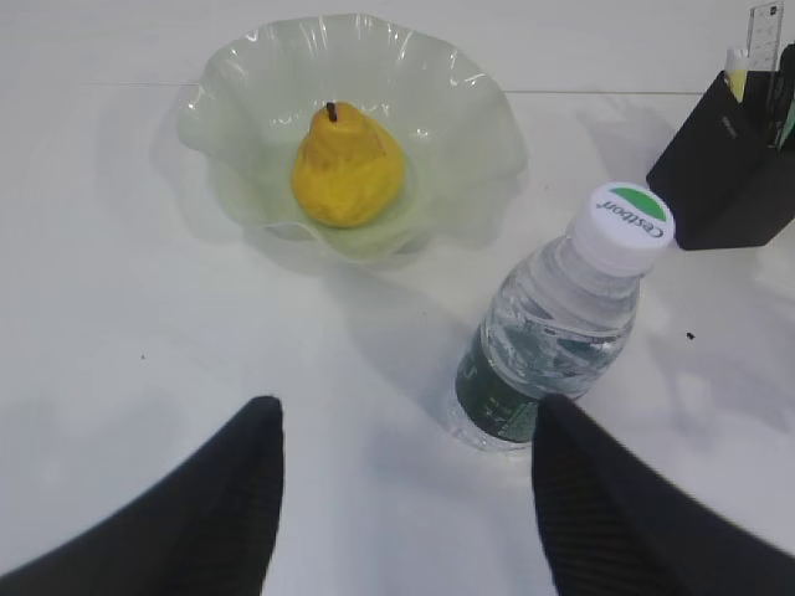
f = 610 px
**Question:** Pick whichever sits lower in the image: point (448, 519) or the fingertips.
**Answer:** In the image, point (448, 519) appears lower than the fingertips.

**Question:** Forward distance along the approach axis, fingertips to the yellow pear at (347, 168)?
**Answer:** The approach depth from the fingertips to the yellow pear at (347, 168) is about 0.261 m.

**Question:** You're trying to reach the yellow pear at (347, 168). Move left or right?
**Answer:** For alignment with the yellow pear at (347, 168), the direction of travel is left.

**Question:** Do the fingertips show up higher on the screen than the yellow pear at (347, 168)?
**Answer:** No.

